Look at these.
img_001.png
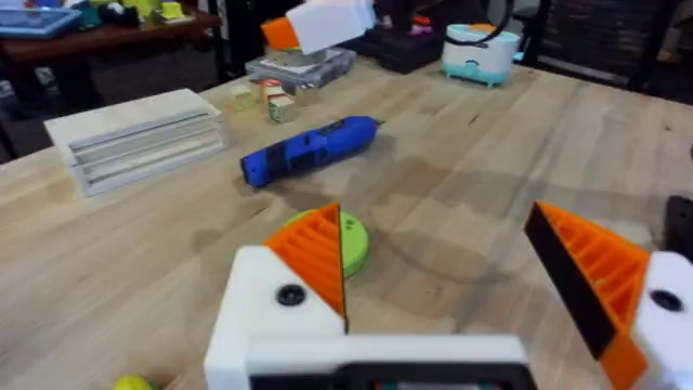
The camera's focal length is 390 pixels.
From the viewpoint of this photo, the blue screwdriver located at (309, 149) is 50 centimetres away.
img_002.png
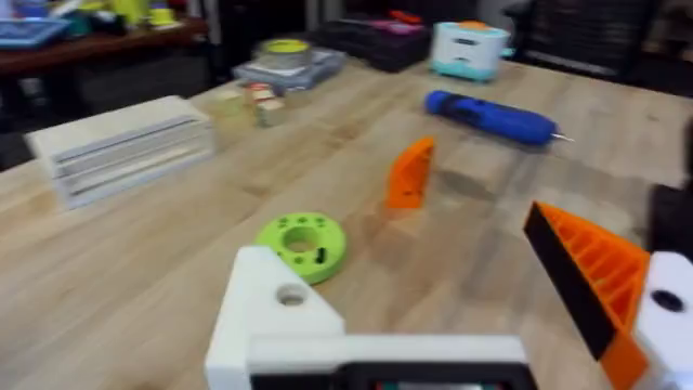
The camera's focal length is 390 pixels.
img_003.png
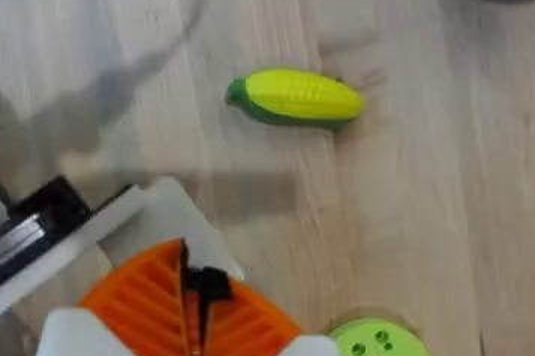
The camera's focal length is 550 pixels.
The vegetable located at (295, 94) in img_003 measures 4 centimetres across.
